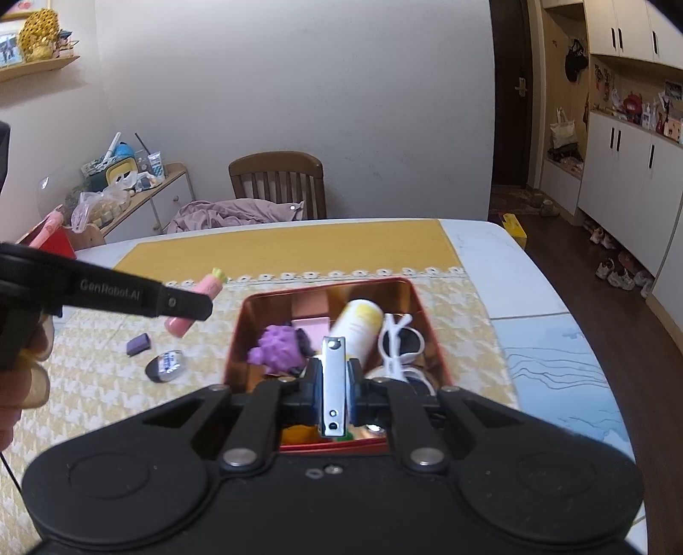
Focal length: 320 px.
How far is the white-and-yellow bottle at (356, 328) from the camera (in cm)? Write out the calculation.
Real size ≈ 4.4 cm
Opposite edges: (337, 318), (377, 339)
Size in the image = sqrt((377 - 337)^2 + (339 - 318)^2) = 45 px
Depth = focal length * real size / size in the image = 320 * 4.4 / 45 = 31.3 cm
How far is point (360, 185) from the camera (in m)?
1.230
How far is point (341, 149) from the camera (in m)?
1.142
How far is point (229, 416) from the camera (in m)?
0.081
